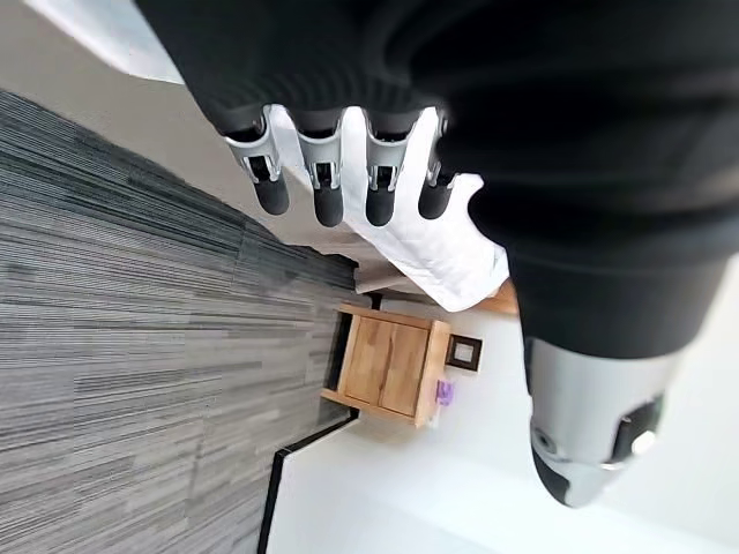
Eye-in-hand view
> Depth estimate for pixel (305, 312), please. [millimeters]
1239
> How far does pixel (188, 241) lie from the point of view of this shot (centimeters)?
78.4
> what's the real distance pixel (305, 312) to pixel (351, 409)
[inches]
27.4
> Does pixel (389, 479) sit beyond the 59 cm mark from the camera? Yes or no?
Yes.
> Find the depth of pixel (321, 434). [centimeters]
148.5
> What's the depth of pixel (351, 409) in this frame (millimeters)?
1726
